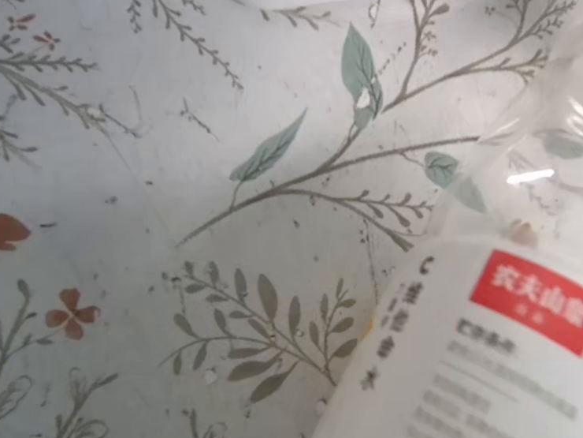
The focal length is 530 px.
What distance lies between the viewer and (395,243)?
0.155 meters

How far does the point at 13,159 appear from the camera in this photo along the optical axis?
0.152m

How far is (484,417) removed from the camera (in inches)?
3.34

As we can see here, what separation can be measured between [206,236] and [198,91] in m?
0.038

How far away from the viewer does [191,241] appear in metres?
0.151

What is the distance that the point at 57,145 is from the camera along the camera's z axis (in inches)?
6.07

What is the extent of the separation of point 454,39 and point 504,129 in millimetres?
34

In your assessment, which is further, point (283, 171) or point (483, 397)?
point (283, 171)

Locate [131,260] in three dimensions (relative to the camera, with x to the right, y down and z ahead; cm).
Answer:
(-4.2, 1.2, 14.9)

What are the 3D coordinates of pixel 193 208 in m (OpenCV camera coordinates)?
(-0.026, -0.001, 0.153)

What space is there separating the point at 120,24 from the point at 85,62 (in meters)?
0.014

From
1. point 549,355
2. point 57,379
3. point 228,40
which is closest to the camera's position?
point 549,355

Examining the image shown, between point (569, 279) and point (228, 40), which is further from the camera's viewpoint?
point (228, 40)

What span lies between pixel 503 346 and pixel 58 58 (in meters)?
0.135

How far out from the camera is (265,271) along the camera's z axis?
0.150m

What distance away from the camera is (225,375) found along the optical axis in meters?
0.144

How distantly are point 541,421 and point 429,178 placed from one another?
0.290 feet

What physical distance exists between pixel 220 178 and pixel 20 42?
0.061m

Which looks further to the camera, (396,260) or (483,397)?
(396,260)

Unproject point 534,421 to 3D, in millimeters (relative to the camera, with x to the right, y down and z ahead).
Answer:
(41, 32, 82)

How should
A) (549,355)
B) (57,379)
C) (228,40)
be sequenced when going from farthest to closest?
(228,40)
(57,379)
(549,355)

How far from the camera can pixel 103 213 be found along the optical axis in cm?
15.1

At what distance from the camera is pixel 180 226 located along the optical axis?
0.151 meters
